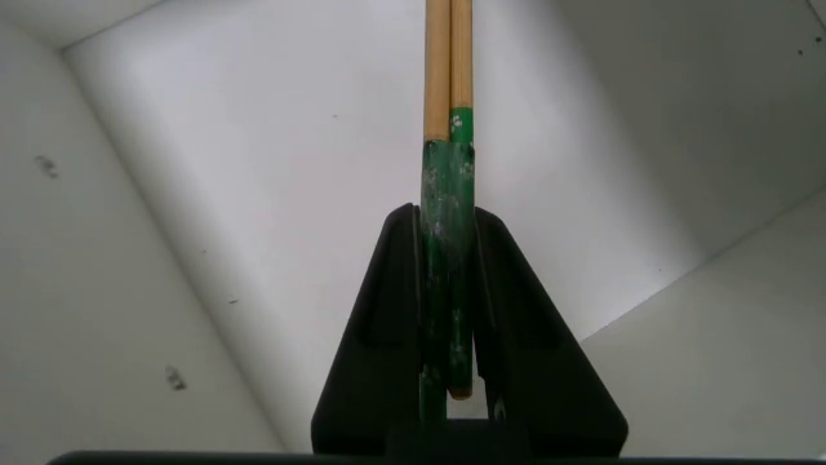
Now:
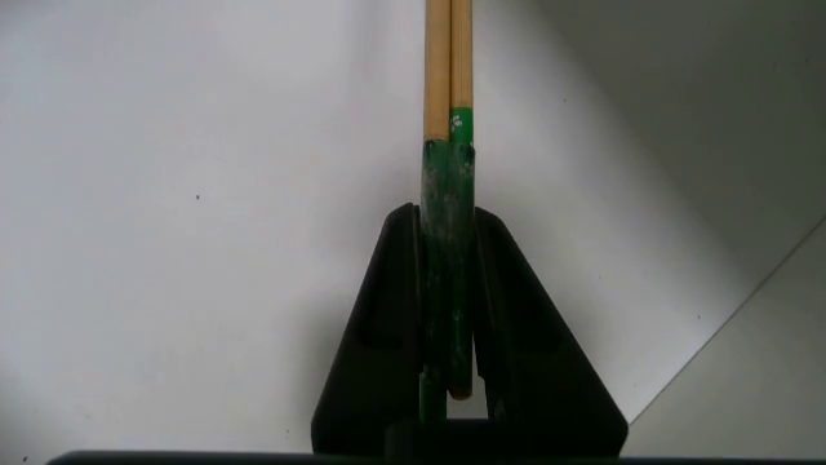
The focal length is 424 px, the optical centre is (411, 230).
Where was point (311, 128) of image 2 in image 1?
[411, 87]
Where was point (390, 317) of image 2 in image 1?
on the gripper
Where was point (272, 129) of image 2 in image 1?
[387, 83]
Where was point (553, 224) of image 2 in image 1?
[562, 182]
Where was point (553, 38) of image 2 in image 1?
[585, 57]
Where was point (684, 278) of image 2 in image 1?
[654, 241]
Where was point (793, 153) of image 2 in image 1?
[756, 169]
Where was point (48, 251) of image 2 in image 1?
[238, 131]
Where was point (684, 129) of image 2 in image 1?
[672, 136]
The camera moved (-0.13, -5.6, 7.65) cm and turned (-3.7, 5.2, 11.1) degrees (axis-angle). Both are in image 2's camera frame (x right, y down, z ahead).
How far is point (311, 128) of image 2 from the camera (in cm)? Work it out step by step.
In image 1: (411, 87)
Lens distortion: small
Without the rotation = (411, 87) rotated by (3.7, -5.2, -11.1) degrees = (341, 61)
Parallax in y = 61 - 128 = -67 px
Pixels from centre = 61 - 230 = -169 px
Depth = (focal length · move down - pixels from centre · move ahead) / parallax = (424 · (-5.6) - (-169) · 7.65) / (-67) = (-2374.4 - (-1292.85)) / (-67) = -1081.55 / (-67) = 16.1 cm
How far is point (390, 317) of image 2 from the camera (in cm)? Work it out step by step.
In image 1: it moves with the camera, so can't triangulate
Depth ≈ 8.8 cm
